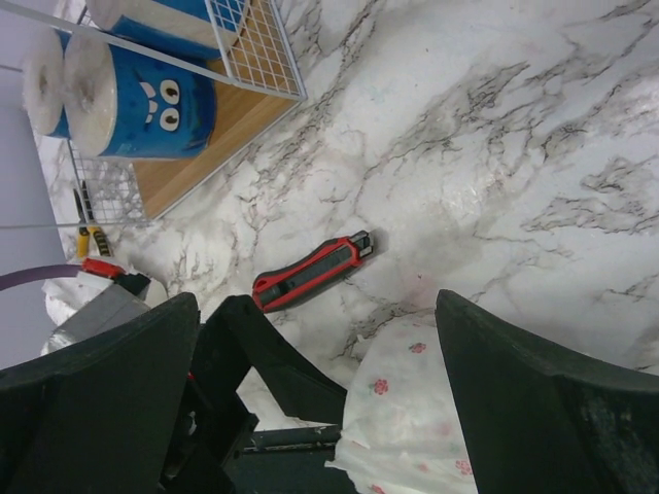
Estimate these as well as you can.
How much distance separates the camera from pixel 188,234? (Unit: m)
0.493 m
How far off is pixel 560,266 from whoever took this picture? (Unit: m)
0.247 m
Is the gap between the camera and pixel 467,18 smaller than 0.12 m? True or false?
False
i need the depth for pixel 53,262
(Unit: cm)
79.3 cm
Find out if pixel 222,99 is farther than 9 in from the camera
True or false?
True
